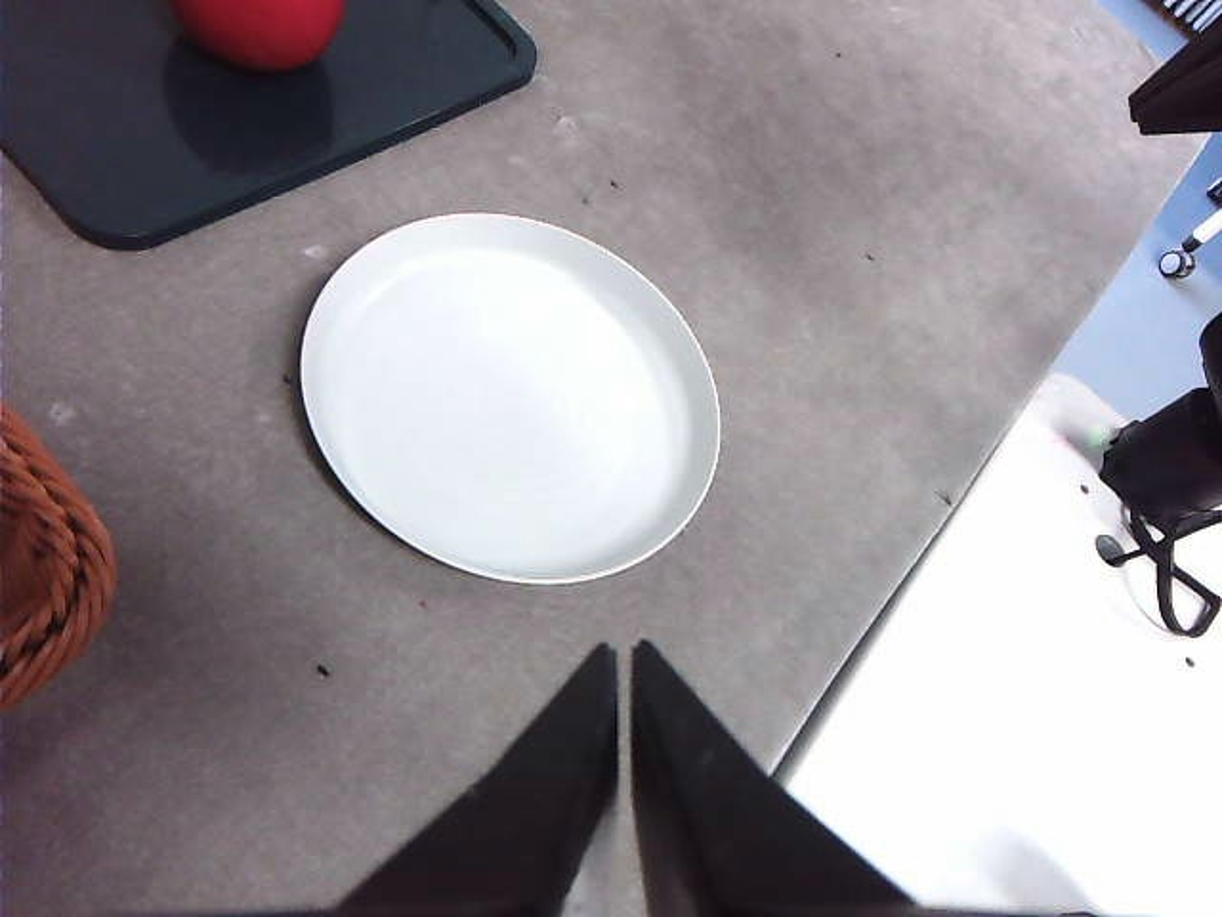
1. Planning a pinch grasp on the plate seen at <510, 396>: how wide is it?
18.7 cm
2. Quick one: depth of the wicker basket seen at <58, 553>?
24.4 cm
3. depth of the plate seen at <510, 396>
39.4 cm
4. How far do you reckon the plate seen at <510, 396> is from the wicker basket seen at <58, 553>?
19.2 cm
